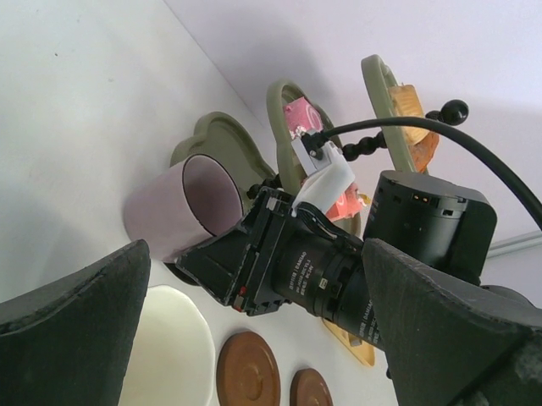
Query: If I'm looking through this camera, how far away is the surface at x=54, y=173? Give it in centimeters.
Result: 30.7 cm
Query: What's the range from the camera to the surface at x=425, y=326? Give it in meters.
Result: 0.096 m
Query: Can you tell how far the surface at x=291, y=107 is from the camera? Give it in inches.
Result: 16.9 in
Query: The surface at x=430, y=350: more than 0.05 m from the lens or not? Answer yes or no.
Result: yes
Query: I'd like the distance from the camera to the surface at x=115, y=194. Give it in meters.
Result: 0.356 m
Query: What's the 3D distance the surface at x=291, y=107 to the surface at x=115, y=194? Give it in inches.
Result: 8.6 in
